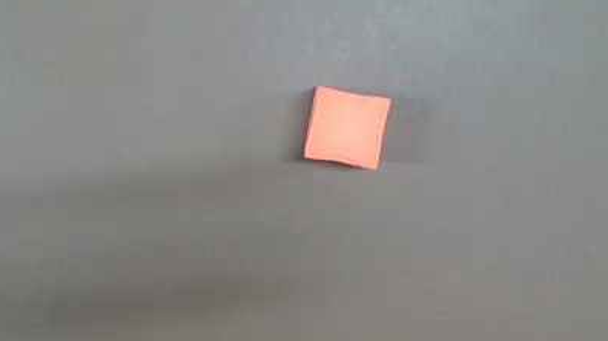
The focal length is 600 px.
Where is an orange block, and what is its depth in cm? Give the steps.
Location: (347, 120)
Edge pixels: (310, 121), (383, 134)
Apparent size = sqrt((383 - 310)^2 + (134 - 121)^2) = 74 px
True size: about 6.6 cm
Depth = focal length * true size / apparent size = 600 * 6.6 / 74 = 53.5 cm
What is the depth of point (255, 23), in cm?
52.8
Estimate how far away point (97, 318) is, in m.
0.613
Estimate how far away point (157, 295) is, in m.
0.605
